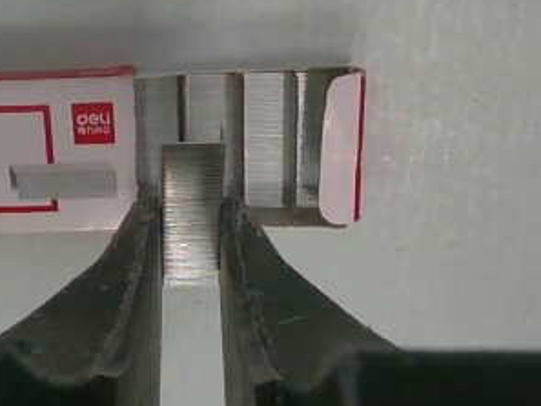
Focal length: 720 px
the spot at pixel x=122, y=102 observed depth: 16.1 cm.
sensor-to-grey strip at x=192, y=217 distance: 16.5 cm.
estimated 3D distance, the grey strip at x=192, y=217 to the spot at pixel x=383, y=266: 5.6 cm.
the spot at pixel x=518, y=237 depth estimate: 19.1 cm.
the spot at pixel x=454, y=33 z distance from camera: 17.3 cm.
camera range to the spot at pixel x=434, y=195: 18.6 cm.
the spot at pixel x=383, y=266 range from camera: 19.1 cm.
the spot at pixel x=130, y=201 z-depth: 16.9 cm.
